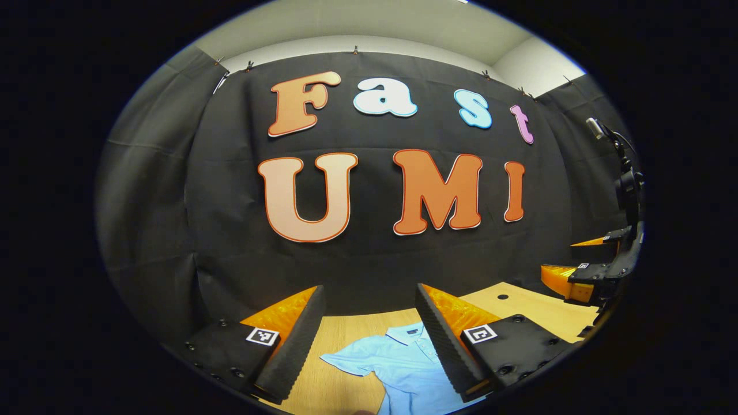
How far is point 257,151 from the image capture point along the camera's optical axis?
0.570 meters

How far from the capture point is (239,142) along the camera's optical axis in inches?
21.88

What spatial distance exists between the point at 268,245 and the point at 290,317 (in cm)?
57.3

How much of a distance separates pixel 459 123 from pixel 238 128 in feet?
3.013

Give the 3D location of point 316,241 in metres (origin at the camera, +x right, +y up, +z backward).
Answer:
(-0.168, -0.107, -0.581)

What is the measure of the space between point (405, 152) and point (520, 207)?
61.5 cm

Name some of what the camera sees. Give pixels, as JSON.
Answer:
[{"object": "light blue shirt", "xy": [403, 369]}]

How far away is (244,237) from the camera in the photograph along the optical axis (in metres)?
0.558

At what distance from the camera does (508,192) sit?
633 mm

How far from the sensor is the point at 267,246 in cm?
57.5

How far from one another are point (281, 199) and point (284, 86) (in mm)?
559

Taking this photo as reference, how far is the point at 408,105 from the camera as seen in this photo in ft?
1.948

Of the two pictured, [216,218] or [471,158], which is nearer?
[216,218]

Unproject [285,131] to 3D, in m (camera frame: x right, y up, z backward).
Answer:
(-0.300, 0.336, -0.563)

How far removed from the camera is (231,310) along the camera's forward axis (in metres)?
0.493

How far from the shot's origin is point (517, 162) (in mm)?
634
